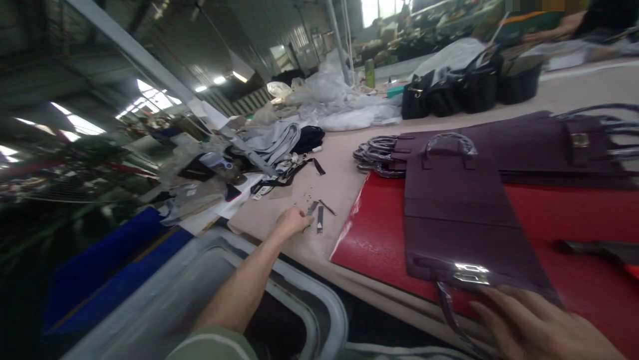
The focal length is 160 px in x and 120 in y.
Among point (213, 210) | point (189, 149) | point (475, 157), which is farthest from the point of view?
point (189, 149)

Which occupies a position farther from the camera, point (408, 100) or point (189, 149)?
point (189, 149)

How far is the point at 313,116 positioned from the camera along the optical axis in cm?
106.1

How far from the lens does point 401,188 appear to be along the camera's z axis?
0.44 metres

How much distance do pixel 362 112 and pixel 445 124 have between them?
37.5 centimetres

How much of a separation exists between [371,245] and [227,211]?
0.55 m

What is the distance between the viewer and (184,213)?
0.64 metres

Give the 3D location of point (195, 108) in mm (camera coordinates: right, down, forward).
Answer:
(-325, -266, 439)

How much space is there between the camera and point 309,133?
0.84 m

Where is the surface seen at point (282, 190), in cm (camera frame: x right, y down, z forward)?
(-12.0, 5.6, 64.5)

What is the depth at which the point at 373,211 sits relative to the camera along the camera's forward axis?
41.9cm

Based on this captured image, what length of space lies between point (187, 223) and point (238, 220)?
23.4 cm

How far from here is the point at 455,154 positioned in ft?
1.32

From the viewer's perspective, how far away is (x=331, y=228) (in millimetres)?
447

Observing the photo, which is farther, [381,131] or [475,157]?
[381,131]

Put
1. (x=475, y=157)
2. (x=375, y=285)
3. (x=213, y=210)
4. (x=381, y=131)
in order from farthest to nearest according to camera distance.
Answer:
(x=381, y=131) → (x=213, y=210) → (x=475, y=157) → (x=375, y=285)

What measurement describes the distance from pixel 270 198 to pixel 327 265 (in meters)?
0.37

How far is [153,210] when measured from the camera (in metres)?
1.00

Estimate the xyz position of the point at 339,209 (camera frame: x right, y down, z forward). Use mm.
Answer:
(82, 118, 483)

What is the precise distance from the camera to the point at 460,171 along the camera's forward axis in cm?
38.5

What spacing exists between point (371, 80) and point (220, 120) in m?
1.39

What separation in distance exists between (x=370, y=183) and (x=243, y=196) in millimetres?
517

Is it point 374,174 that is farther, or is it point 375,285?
point 374,174
